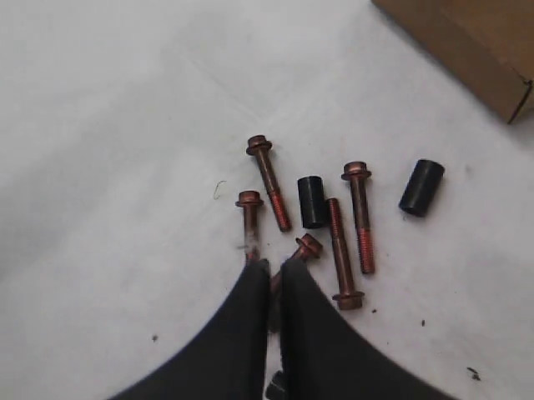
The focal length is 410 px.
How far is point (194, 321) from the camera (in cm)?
28.7
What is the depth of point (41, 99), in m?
0.395
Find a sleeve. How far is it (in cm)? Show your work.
Position in the image: (314, 201)
Opposite edges: (310, 175), (316, 228)
Size in the image = sqrt((316 - 310)**2 + (228 - 175)**2) = 53 px
Real size ~ 3.7 cm
Depth = focal length * real size / size in the image = 410 * 3.7 / 53 = 28.6 cm
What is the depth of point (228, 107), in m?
0.332
